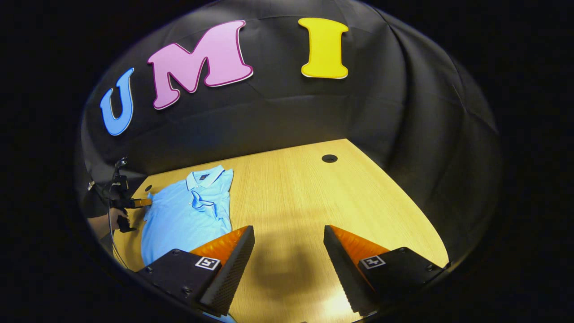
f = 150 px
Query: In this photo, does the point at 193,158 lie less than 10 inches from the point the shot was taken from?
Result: No
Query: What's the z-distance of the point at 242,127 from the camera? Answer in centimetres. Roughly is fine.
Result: Looks like 47 centimetres.
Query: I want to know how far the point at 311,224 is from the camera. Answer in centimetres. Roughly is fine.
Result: 26 centimetres, roughly.
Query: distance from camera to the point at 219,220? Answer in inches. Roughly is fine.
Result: I'd say 12 inches.
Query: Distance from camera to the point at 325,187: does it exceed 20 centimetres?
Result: Yes
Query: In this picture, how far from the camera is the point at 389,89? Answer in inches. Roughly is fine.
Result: That's 15 inches.
